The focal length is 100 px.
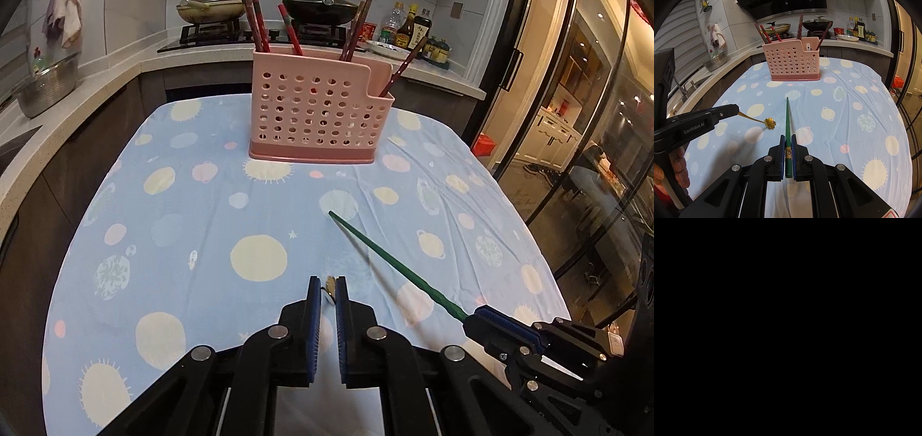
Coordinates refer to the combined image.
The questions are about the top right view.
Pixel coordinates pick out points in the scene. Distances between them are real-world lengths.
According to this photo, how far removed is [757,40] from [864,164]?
59.34 inches

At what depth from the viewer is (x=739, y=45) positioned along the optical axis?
81.0 cm

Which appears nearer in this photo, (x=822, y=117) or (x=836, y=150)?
(x=836, y=150)

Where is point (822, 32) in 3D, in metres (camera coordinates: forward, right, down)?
(0.754, 0.332, -0.790)

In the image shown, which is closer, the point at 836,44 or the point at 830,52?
the point at 836,44

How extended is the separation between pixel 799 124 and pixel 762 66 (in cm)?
41.0

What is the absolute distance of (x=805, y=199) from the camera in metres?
0.12

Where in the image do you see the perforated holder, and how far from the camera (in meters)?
(793, 62), 0.307 meters

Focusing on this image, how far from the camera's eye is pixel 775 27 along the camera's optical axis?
746 mm

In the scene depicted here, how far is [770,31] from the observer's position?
780 mm

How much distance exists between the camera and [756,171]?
61mm

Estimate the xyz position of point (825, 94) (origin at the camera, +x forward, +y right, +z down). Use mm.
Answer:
(278, 104, -52)

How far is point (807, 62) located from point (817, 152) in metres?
0.26

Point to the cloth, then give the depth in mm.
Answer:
(846, 117), 212 mm

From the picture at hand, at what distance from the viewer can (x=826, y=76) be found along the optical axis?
344 millimetres

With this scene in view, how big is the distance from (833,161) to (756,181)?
0.15m

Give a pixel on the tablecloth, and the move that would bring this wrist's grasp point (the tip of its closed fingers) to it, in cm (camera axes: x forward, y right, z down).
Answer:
[855, 117], offset (7.8, 15.5, -2.5)

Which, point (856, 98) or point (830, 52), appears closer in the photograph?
point (856, 98)

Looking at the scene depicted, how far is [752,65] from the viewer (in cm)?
88.7

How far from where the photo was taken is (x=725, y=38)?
0.69 metres
